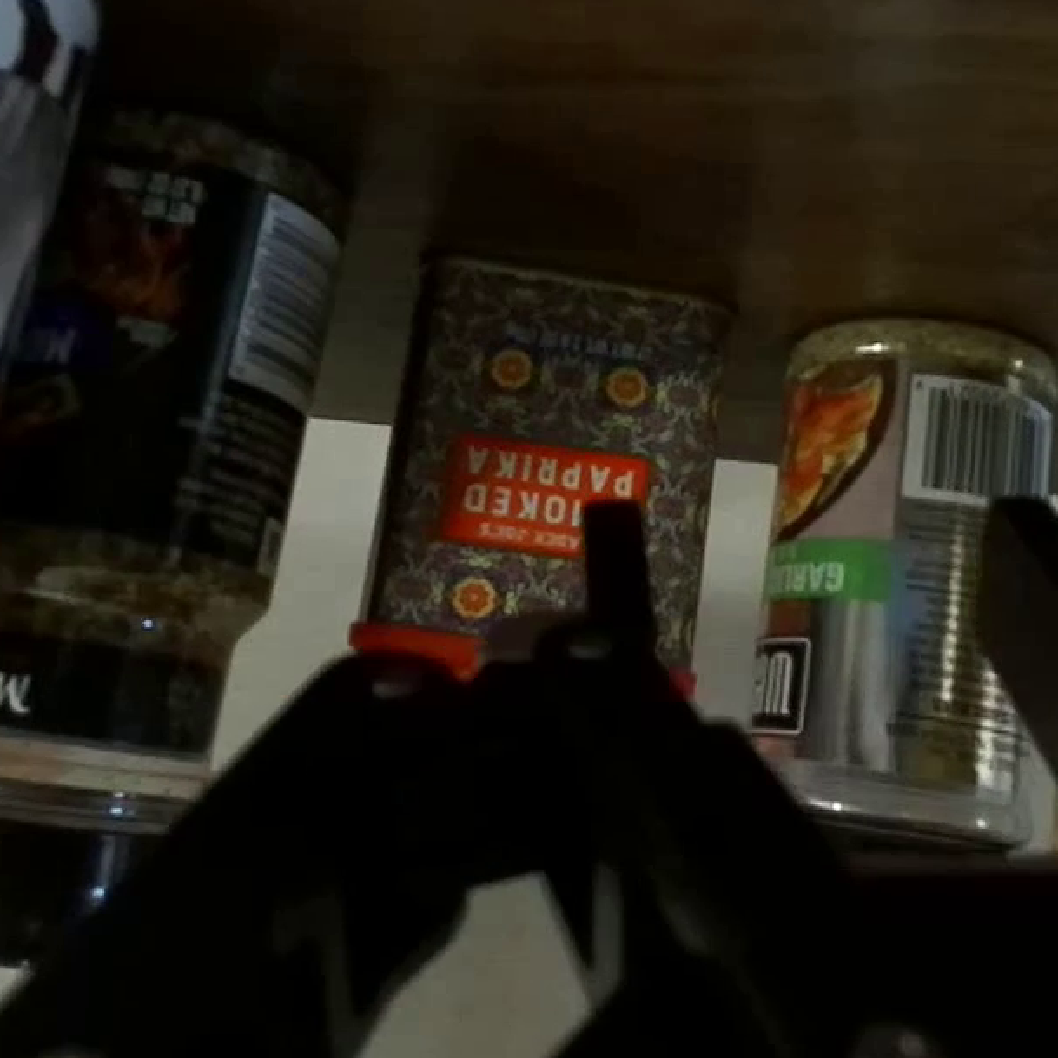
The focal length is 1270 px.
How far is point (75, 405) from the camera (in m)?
0.194
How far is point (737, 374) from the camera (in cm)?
30.2
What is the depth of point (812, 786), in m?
0.235
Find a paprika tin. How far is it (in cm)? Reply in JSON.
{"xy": [558, 402], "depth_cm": 24.4}
